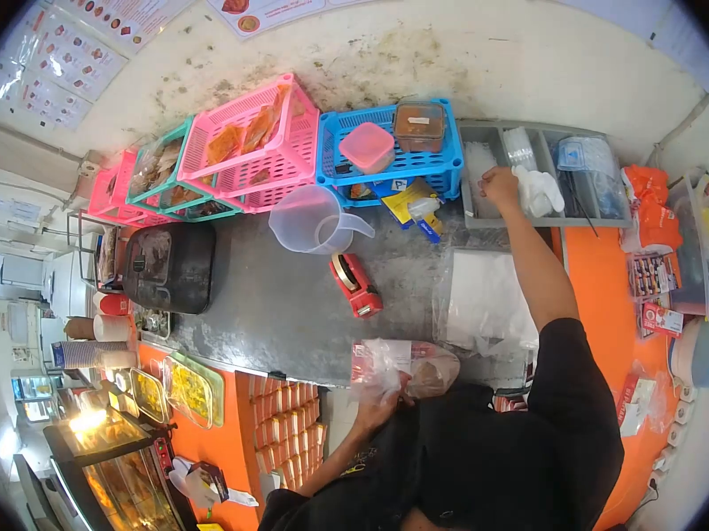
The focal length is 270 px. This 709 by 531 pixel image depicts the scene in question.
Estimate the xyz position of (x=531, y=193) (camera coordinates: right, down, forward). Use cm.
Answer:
(40.3, -16.9, 51.1)

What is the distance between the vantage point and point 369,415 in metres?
0.408

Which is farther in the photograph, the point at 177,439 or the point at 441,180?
the point at 177,439

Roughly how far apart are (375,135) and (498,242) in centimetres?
39.2

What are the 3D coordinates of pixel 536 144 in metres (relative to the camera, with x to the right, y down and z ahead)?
(0.468, -0.316, 0.536)

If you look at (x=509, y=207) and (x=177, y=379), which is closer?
(x=509, y=207)

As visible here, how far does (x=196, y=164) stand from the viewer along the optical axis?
1.851 ft

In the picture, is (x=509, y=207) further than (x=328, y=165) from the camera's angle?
No

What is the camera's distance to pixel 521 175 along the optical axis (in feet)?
1.677

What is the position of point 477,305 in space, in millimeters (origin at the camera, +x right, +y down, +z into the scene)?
(292, 93, 594)

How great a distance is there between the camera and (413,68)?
1.456 feet

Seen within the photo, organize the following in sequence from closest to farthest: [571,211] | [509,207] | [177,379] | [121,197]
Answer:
[509,207], [571,211], [121,197], [177,379]

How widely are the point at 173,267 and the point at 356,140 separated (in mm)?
881

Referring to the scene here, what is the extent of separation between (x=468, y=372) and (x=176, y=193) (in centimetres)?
106.3

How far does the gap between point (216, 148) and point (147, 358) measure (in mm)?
1060

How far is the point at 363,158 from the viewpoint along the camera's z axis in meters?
0.516

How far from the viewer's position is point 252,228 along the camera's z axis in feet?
2.684

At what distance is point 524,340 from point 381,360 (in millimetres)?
386

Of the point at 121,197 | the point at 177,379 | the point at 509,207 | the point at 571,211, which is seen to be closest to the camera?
the point at 509,207

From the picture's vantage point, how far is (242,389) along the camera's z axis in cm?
80.7

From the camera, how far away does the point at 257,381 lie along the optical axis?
3.061 ft

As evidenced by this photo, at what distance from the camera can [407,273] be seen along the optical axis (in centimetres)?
66.9

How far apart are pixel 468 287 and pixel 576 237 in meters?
0.311
